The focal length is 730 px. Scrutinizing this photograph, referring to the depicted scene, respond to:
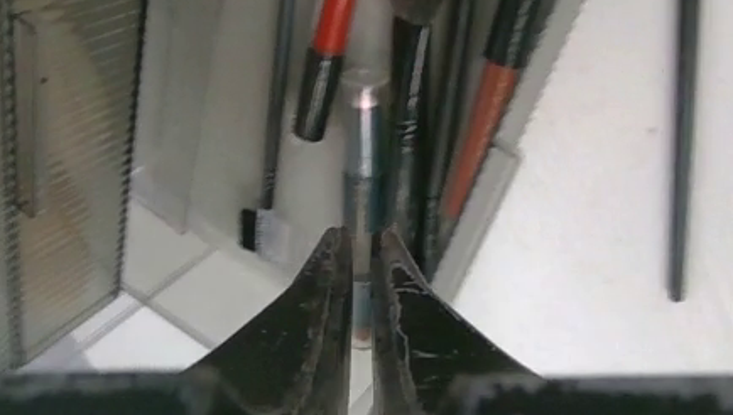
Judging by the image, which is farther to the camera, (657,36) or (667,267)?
(667,267)

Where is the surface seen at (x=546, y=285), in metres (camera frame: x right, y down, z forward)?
(0.067, 0.029, 0.271)

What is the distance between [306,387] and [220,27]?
242 mm

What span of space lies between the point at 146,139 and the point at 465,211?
16.0cm

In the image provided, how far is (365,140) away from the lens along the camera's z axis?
0.261 metres

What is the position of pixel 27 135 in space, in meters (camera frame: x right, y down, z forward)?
(-0.101, -0.021, 0.214)

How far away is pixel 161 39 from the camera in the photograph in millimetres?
303

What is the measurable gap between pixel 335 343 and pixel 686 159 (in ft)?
0.555

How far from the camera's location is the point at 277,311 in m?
0.099

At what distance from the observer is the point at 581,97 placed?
0.229 m

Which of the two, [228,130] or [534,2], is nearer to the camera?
[534,2]

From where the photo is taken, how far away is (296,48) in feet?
0.901

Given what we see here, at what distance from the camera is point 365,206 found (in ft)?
0.897

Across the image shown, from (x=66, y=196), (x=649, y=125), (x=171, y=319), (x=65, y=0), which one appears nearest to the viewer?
(x=65, y=0)

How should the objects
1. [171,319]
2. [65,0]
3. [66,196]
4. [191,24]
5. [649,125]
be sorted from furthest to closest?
[171,319] → [191,24] → [66,196] → [649,125] → [65,0]

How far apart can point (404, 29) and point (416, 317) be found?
15.7 cm

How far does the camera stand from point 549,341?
0.282 m

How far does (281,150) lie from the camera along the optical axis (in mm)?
307

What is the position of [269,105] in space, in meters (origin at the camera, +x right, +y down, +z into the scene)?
(-0.040, -0.042, 0.295)

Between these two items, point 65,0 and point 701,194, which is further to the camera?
point 701,194

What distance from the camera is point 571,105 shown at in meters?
0.232

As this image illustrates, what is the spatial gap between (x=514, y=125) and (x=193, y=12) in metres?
0.139

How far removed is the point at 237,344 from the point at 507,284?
0.205 meters
